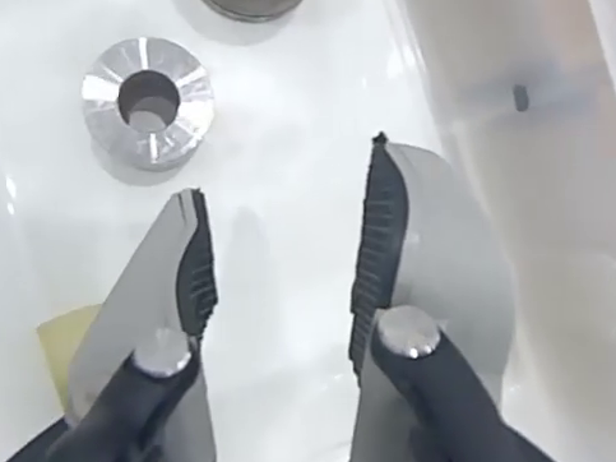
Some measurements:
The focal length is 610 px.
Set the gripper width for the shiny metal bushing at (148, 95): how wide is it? 0.04 meters
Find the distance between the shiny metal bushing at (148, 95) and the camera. 0.19 meters
